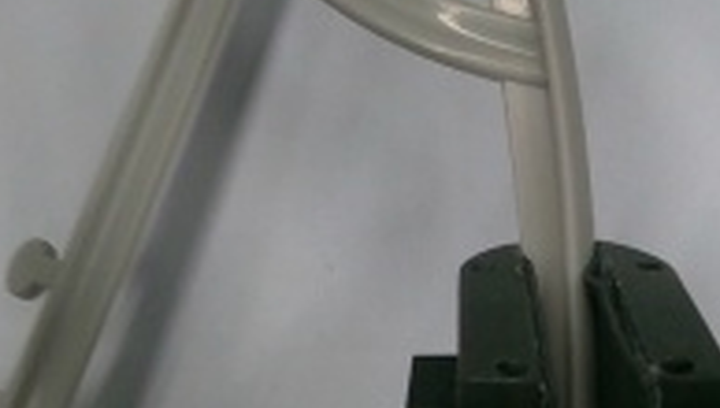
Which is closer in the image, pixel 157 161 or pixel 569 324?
pixel 569 324

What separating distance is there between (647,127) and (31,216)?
0.12 metres

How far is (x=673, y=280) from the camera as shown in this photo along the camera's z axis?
86 mm

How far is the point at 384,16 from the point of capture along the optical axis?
0.10 metres

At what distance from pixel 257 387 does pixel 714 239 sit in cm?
8.3

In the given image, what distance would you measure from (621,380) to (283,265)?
81 mm

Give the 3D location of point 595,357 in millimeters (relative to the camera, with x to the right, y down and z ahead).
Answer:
(26, 17, 86)

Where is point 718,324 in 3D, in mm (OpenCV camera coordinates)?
(60, 20, 126)

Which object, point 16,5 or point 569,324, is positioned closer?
point 569,324

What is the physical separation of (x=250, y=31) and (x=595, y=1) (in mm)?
67

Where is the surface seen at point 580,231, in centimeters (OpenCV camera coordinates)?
(2.6, 0.3, 9.2)

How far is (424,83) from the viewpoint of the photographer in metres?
0.15

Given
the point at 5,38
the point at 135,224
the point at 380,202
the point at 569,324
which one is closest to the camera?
the point at 569,324

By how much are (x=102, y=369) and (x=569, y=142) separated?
0.10 m

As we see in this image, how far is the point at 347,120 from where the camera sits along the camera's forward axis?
15.4cm

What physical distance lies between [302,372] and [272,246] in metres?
0.02

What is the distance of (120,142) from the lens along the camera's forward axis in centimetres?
12.8

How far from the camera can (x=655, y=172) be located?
136 millimetres

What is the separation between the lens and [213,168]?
15.7 cm

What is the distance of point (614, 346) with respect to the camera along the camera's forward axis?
80mm

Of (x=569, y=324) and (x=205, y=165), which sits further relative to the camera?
(x=205, y=165)

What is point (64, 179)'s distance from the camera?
163 millimetres

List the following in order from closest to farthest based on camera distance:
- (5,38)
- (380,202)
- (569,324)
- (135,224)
(569,324) < (135,224) < (380,202) < (5,38)
